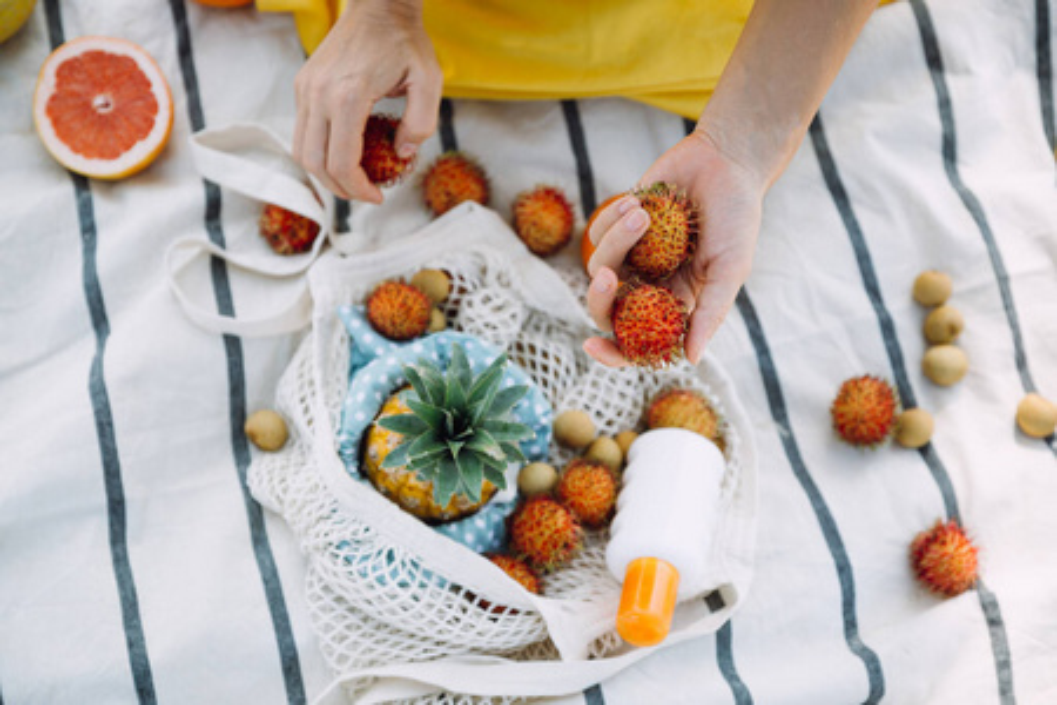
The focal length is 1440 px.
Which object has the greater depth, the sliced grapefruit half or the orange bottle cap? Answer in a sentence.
Between the sliced grapefruit half and the orange bottle cap, the object deeper in the scene is the sliced grapefruit half.
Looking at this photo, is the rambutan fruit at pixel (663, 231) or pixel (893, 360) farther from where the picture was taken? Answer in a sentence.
Measured from the camera, the farther of the rambutan fruit at pixel (663, 231) and pixel (893, 360) is pixel (893, 360).
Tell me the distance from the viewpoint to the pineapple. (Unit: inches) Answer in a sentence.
From the lens, the pineapple is about 34.8 in away.
